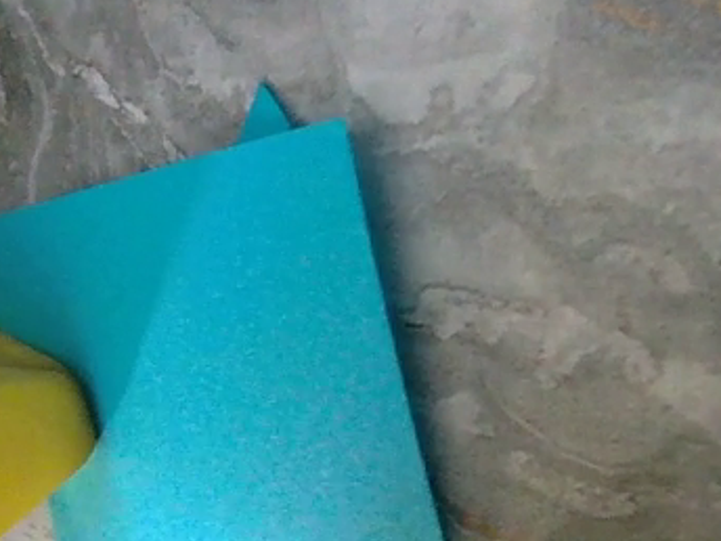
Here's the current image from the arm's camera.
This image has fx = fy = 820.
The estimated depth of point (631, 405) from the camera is 7.4 centimeters.
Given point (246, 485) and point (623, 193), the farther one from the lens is point (246, 485).
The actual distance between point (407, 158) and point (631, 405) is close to 3.3 centimeters.
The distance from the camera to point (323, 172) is 8.7 centimeters.
